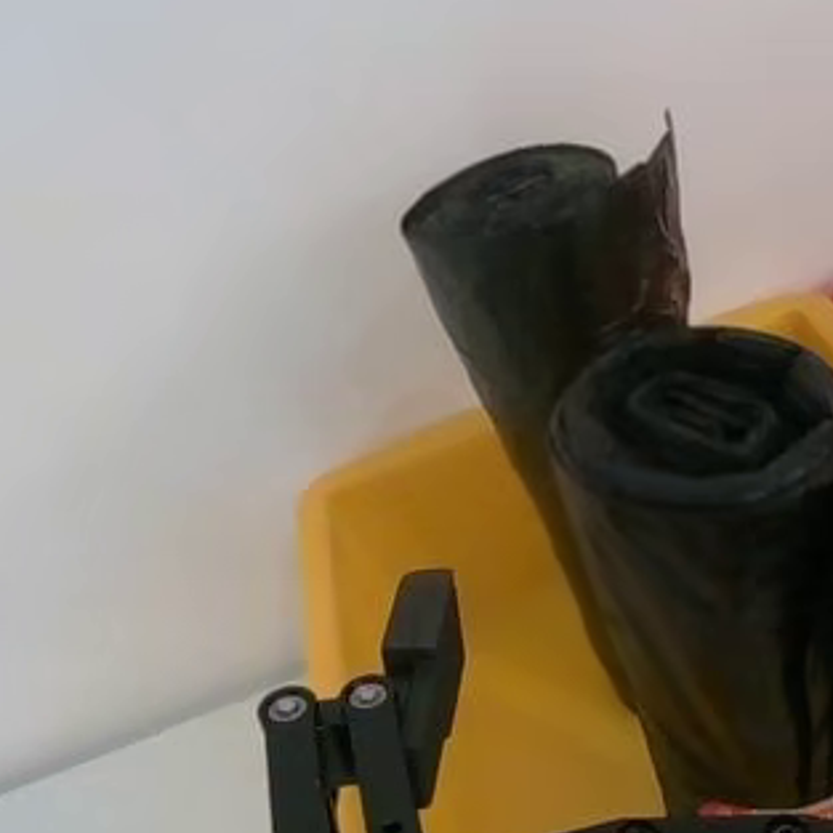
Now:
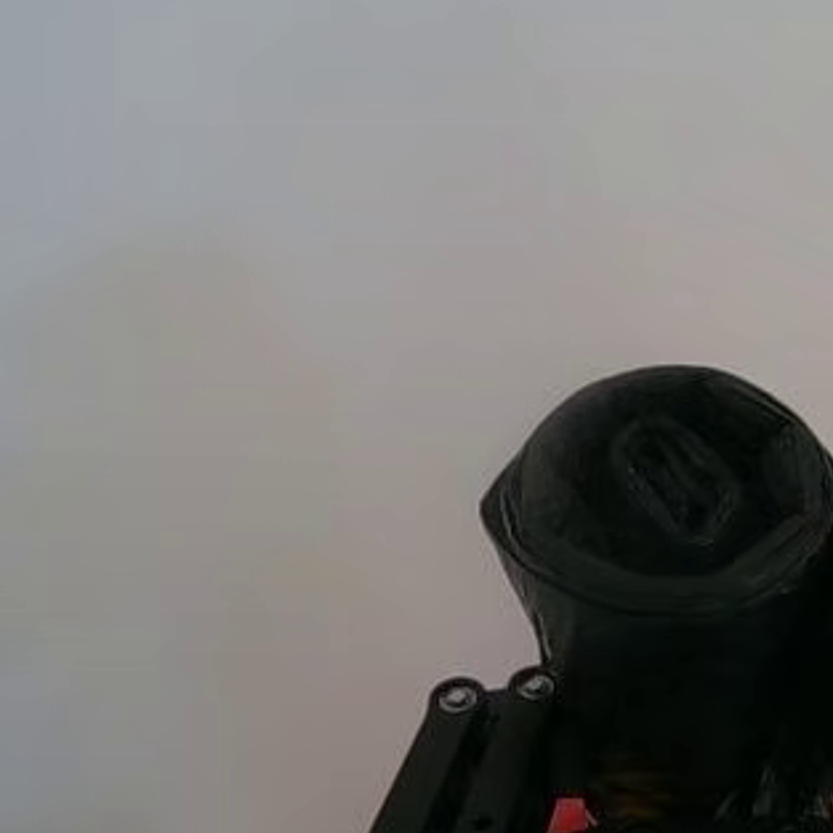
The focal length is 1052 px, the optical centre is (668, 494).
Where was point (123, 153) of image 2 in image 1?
out of view
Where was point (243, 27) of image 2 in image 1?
out of view
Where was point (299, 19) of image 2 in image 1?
out of view
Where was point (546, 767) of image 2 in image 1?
on the gripper
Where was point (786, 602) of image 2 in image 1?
on the gripper
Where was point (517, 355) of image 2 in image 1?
out of view
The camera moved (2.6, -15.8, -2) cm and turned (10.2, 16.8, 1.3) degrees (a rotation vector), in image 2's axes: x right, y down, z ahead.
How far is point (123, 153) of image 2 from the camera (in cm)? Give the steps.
Same point in image 1: out of view, so can't triangulate
Depth ≈ 23.5 cm
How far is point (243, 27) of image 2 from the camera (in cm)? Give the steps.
Same point in image 1: out of view, so can't triangulate
Depth ≈ 23.8 cm
